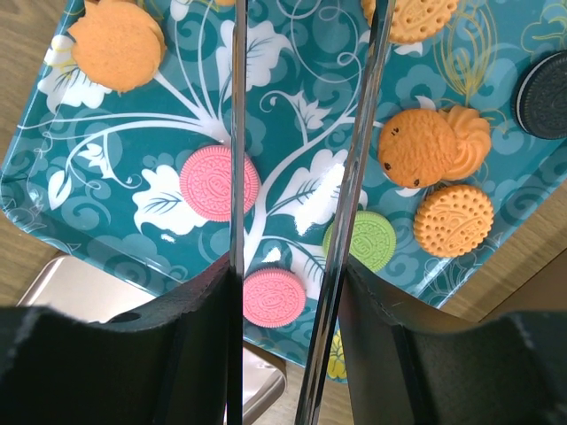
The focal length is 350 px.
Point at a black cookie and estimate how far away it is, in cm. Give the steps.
Position in the image: (545, 81)
Edges: (539, 60), (539, 137)
Apparent size = 137 − 60 = 77 px
Physical size ≈ 4.0 cm
Depth = focal length × physical size ÷ apparent size = 350 × 4.0 ÷ 77 = 18.2 cm
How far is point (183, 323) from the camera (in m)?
0.07
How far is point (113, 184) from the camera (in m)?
0.20
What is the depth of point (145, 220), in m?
0.21
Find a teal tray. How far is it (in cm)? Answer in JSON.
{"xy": [297, 62], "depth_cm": 17.6}
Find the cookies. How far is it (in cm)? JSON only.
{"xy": [218, 182], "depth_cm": 19.5}
